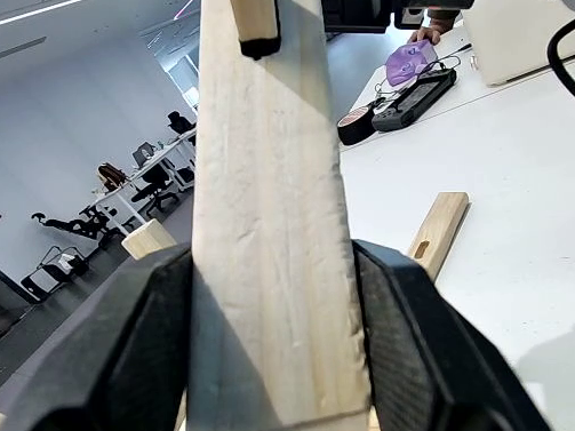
farther from viewpoint pixel column 209, row 34 vs pixel column 271, row 359 = pixel column 209, row 34
farther from camera (pixel column 313, row 126 vs pixel column 384, row 303) = pixel column 313, row 126
pixel column 305, row 134 camera distance = 9.6 cm
distance from camera to pixel column 304, row 226 = 8.5 cm
pixel column 334, row 335 depth (from camera) = 7.4 cm
